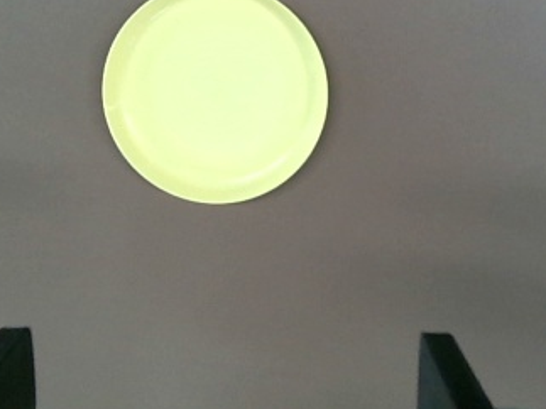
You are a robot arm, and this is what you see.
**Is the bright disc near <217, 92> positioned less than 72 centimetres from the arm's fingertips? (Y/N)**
Y

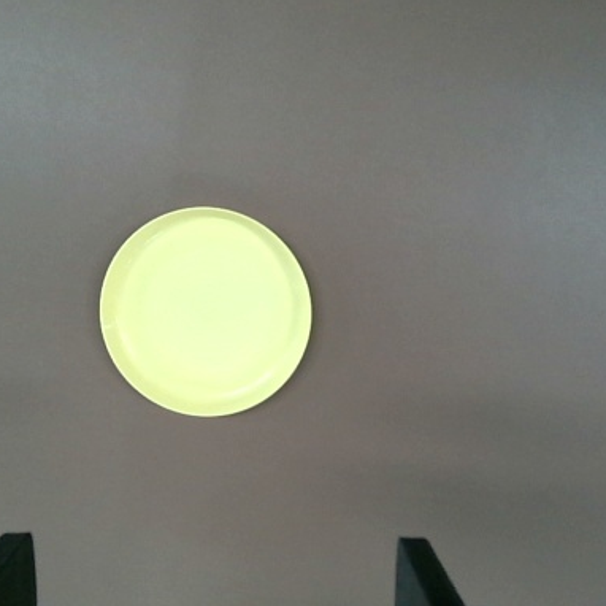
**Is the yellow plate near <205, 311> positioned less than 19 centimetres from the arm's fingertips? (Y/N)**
N

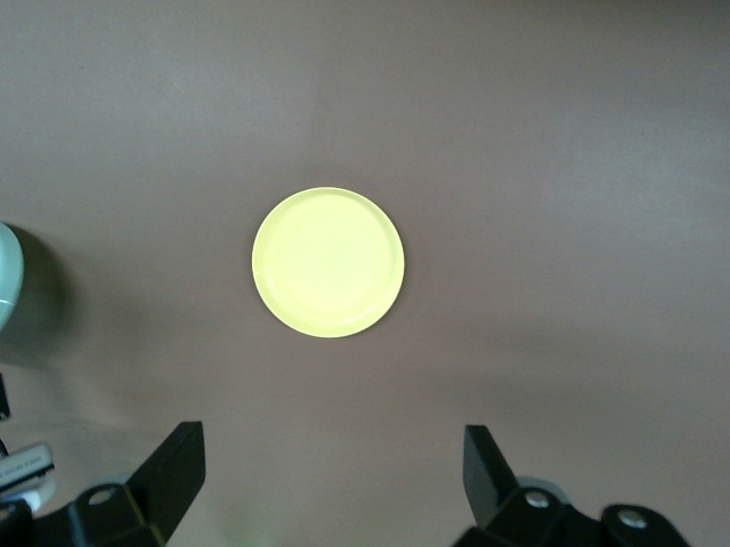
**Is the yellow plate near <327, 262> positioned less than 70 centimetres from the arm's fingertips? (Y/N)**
Y

